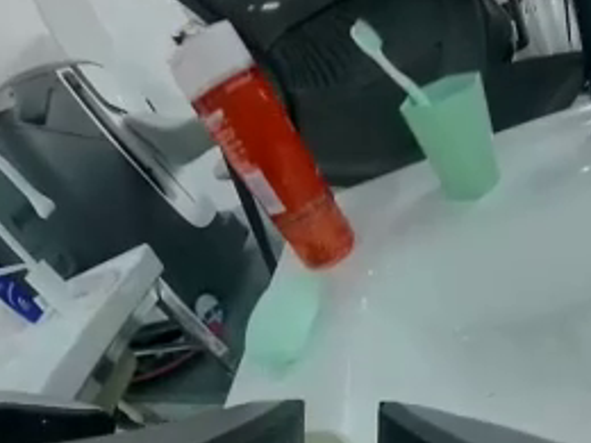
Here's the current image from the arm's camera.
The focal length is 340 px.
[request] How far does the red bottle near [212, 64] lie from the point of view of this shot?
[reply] 210 millimetres.
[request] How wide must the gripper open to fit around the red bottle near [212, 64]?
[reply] 56 millimetres.
